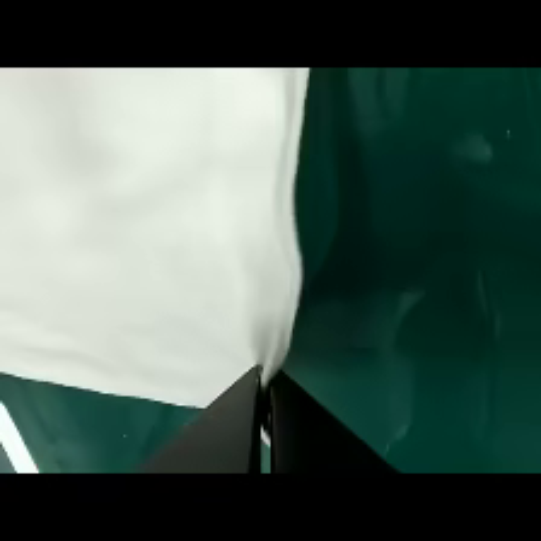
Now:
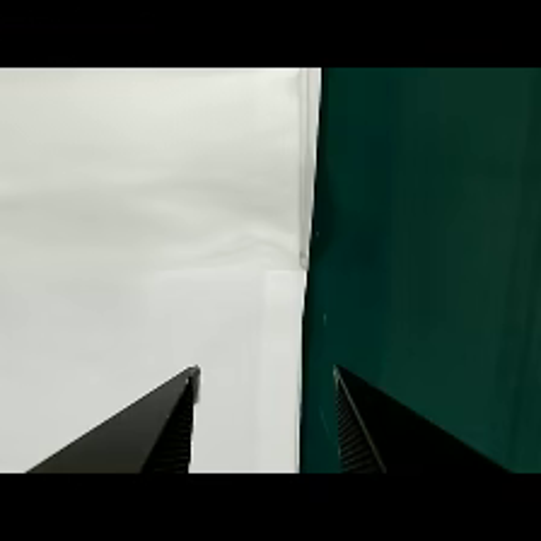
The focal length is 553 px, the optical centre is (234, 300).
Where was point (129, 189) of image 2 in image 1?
out of view
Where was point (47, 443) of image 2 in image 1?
out of view
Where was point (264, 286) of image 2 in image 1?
out of view
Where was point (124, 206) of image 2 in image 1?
out of view
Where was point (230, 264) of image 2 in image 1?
out of view
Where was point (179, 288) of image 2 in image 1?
out of view
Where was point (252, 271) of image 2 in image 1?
out of view
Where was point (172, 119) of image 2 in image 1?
out of view
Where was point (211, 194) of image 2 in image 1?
out of view
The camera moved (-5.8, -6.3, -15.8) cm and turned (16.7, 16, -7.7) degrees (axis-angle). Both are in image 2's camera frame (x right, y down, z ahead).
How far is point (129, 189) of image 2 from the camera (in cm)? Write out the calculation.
In image 1: out of view, so can't triangulate
Depth by eye ~ 27.9 cm
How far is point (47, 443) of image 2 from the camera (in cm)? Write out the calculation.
In image 1: out of view, so can't triangulate
Depth by eye ~ 32.1 cm
